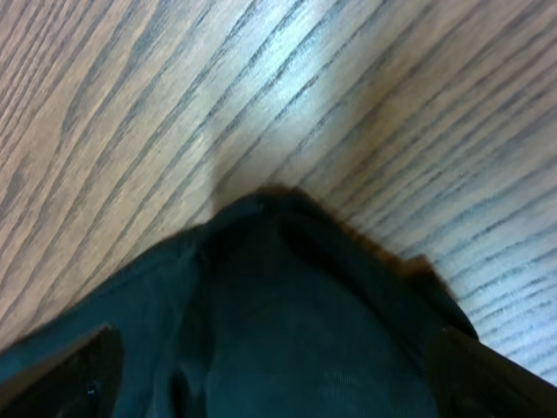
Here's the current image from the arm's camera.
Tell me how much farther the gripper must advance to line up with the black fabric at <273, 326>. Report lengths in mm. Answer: 42
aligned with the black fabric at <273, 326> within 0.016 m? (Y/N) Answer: N
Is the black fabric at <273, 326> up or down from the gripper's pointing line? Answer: down
